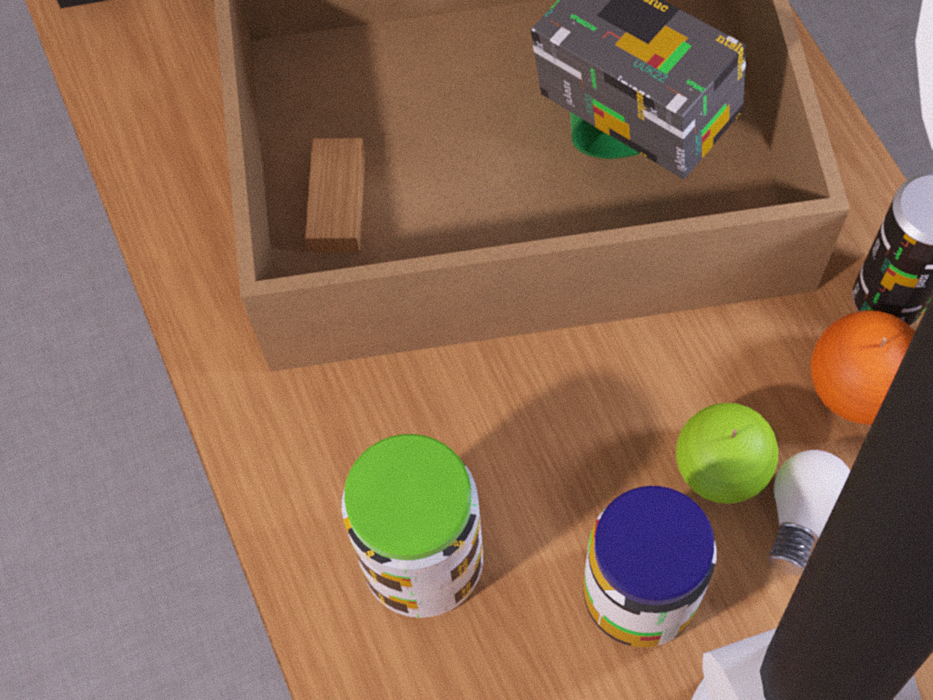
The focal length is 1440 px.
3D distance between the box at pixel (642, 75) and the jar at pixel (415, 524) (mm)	330
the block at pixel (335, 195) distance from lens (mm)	1066
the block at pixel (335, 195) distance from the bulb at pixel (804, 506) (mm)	405
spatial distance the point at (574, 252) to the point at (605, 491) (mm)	172
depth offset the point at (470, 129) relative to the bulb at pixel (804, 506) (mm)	177
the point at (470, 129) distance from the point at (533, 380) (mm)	214
